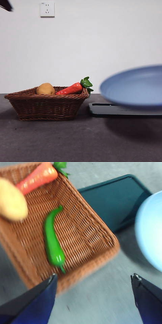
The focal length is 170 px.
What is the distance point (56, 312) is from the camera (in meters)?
0.32

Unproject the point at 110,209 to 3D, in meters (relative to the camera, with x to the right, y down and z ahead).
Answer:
(0.084, -0.094, 0.468)

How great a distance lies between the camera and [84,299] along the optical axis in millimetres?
336

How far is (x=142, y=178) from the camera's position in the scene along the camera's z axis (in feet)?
1.91

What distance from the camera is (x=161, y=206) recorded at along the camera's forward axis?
0.40 meters

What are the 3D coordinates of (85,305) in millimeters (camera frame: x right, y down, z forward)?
(10, 124, 331)

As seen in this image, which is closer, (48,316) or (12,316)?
(12,316)

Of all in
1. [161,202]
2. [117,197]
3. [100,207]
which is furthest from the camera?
[117,197]

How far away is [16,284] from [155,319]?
0.29 m

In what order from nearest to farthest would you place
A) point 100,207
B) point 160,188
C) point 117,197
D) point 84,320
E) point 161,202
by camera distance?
point 84,320 < point 161,202 < point 100,207 < point 117,197 < point 160,188

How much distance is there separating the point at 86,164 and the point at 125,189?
0.509ft

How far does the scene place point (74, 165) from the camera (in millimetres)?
539

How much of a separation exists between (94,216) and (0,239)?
0.18 m

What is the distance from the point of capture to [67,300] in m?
0.33

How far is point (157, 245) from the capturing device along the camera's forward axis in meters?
0.39

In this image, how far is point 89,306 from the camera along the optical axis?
33.2 centimetres

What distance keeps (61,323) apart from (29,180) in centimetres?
30.7

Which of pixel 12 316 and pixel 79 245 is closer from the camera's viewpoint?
pixel 12 316

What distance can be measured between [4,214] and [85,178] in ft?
0.92

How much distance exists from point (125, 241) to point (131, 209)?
0.376 ft

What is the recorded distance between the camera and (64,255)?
33.6 centimetres

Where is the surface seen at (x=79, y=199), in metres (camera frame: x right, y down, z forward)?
(-0.004, -0.098, 0.385)

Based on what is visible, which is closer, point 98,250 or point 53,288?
point 53,288
